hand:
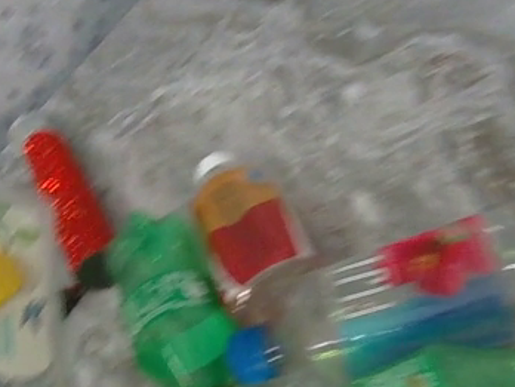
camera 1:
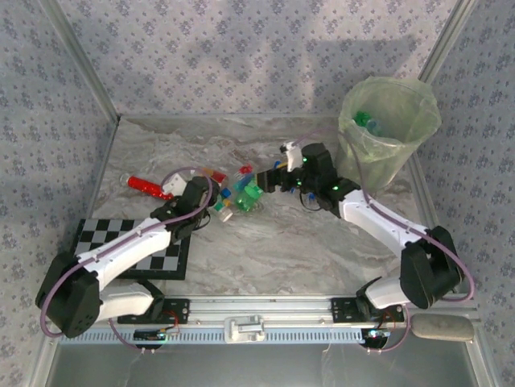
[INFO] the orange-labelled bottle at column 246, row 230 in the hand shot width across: 5.3 cm
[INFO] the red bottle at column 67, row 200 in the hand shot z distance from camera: 45.9 cm
